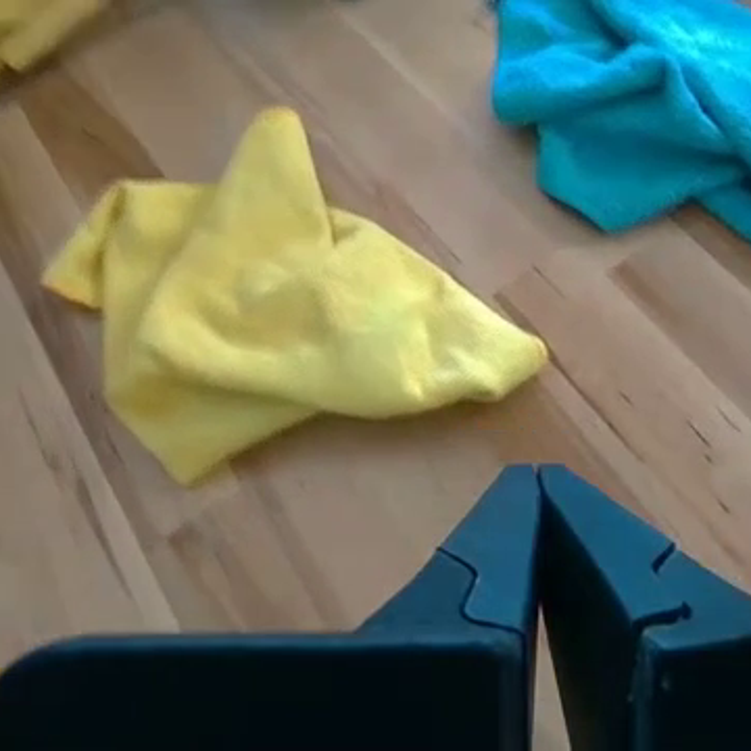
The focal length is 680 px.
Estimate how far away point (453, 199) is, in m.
0.328
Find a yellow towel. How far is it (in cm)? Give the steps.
Position in the image: (282, 320)
Endpoints: (107, 392), (404, 244)
Size in the image = sqrt((404 - 107)^2 + (392 - 244)^2) = 332 px
True size ≈ 13.7 cm
Depth = focal length * true size / size in the image = 680 * 13.7 / 332 = 28.1 cm
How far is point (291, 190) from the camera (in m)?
0.301
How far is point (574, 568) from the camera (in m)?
0.078
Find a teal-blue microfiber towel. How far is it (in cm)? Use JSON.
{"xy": [689, 103], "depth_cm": 29.7}
